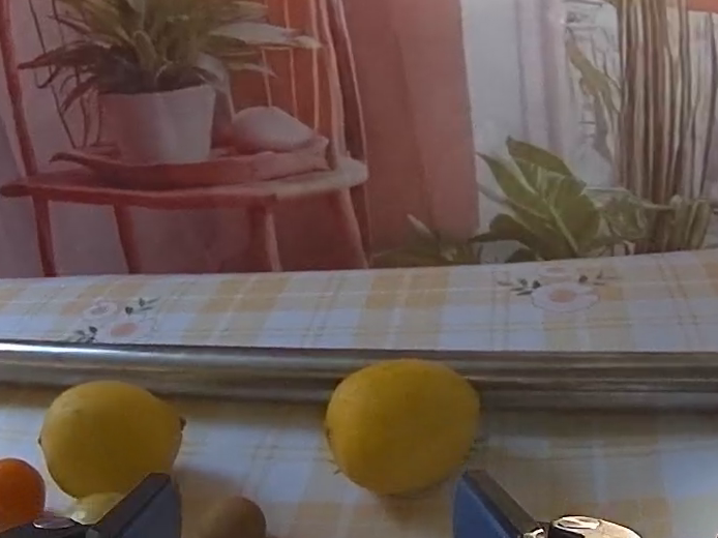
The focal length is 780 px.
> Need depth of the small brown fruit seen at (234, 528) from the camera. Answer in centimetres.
It's roughly 29.2 cm from the lens.
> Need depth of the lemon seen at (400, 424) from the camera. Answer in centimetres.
It's roughly 29.5 cm from the lens.
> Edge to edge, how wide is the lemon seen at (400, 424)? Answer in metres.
The lemon seen at (400, 424): about 0.060 m.
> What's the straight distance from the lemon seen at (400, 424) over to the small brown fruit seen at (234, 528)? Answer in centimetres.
It comes to 7.6 cm.
